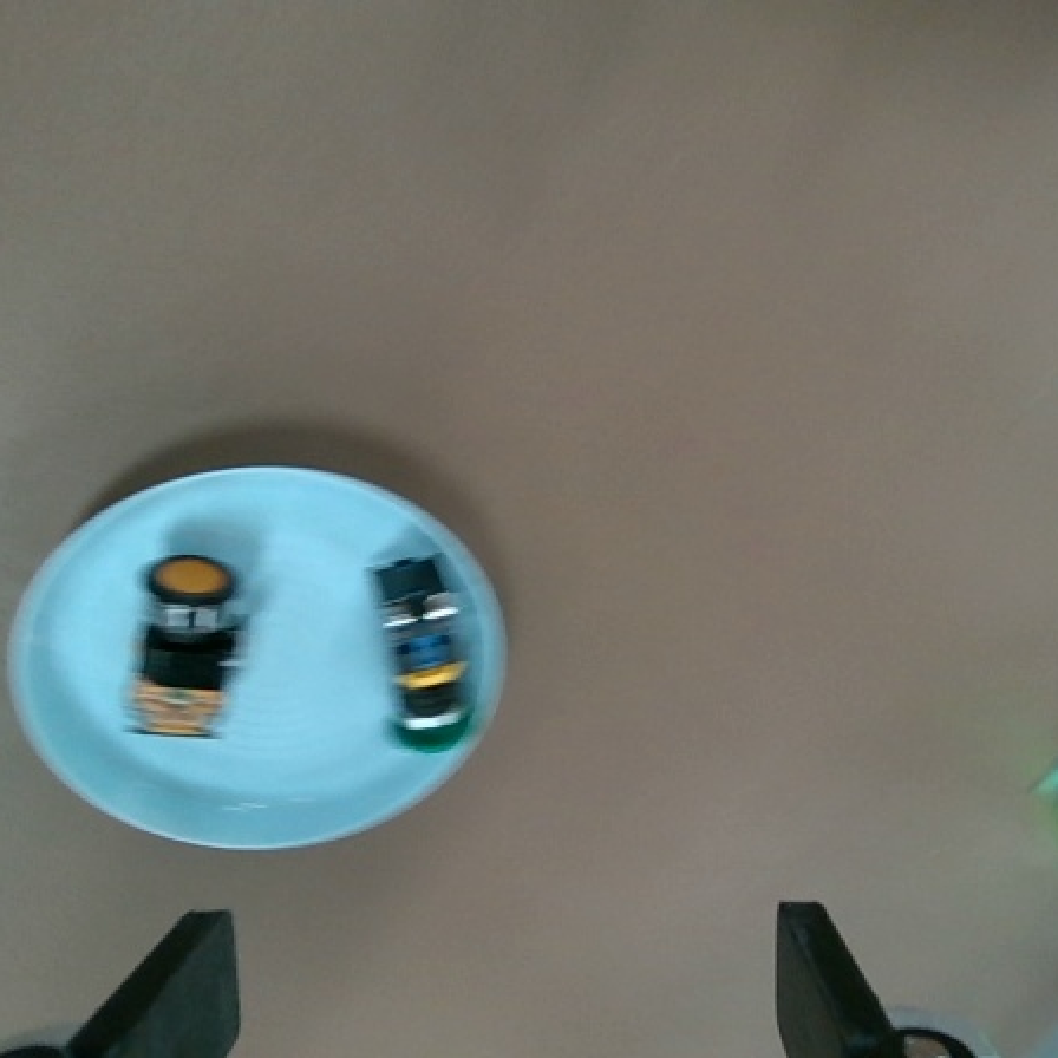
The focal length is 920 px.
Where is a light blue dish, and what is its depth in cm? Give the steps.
Location: (253, 657)
Endpoints: (8, 658), (504, 658)
Size in pixels = 504 − 8 = 496 px
Physical size ≈ 19.0 cm
Distance from the camera = focal length × physical size ÷ size in pixels = 920 × 19.0 ÷ 496 = 35.2 cm
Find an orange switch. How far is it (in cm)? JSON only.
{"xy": [187, 636], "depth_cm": 33.6}
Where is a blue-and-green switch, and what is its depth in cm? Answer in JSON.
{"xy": [426, 652], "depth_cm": 36.1}
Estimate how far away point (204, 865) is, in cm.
43.2
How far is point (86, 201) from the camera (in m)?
0.289
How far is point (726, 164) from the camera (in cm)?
33.5
